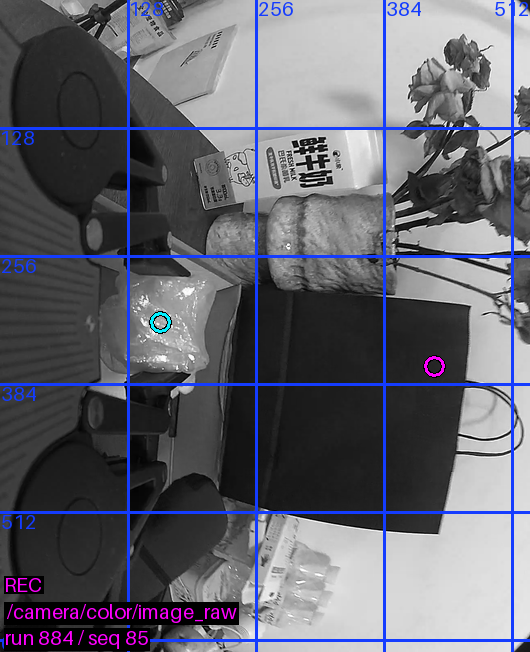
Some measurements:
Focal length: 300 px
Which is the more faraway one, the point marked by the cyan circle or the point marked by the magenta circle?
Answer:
the point marked by the magenta circle
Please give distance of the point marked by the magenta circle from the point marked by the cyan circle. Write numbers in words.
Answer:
twenty-seven centimetres
